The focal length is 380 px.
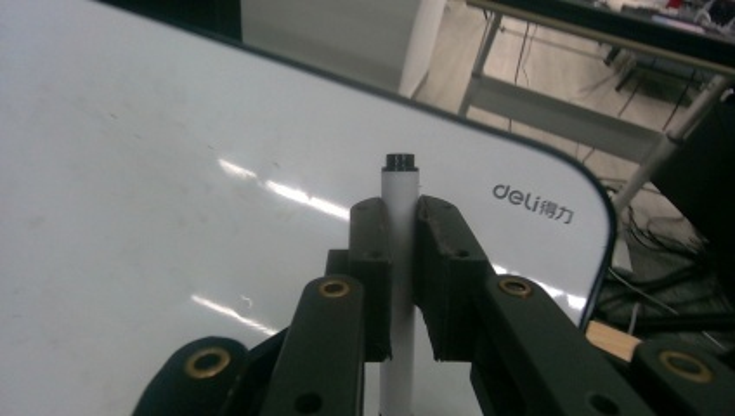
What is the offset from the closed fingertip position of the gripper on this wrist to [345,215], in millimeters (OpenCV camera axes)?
(-17, -3, 32)

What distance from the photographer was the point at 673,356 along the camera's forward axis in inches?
2.24

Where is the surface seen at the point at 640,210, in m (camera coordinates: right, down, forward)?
(1.245, 0.014, 1.701)

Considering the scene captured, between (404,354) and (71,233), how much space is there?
0.146 m

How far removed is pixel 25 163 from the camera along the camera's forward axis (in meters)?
0.164

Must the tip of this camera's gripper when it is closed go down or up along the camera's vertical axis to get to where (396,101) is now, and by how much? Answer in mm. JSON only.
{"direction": "up", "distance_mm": 48}

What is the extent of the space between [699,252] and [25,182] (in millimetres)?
2117

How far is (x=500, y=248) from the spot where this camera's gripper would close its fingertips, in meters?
0.047

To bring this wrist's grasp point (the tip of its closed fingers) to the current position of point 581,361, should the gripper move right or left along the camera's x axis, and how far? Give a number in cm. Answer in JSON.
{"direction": "right", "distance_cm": 2.2}

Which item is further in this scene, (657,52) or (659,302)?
(659,302)

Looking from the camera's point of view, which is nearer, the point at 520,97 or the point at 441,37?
the point at 520,97

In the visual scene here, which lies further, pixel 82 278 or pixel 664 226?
pixel 664 226

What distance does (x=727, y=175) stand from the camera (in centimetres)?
112.1

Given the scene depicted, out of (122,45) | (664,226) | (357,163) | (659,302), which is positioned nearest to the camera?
(357,163)

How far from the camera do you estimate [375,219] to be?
9.5 centimetres

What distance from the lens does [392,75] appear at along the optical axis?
5.030 ft

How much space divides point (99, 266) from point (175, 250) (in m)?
0.034

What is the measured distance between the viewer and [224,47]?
0.162m

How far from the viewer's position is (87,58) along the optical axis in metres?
0.169

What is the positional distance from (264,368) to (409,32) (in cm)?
151.5

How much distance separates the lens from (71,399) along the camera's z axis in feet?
0.474

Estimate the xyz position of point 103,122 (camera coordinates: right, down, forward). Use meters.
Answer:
(-0.115, -0.037, 0.163)

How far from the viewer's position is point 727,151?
3.717 feet

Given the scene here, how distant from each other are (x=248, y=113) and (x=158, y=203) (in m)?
0.052

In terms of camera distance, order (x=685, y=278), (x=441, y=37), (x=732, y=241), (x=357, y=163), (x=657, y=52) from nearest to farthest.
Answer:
(x=357, y=163), (x=657, y=52), (x=732, y=241), (x=685, y=278), (x=441, y=37)

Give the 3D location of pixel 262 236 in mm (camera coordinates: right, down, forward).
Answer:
(-40, 11, 146)

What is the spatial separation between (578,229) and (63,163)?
21.1 cm
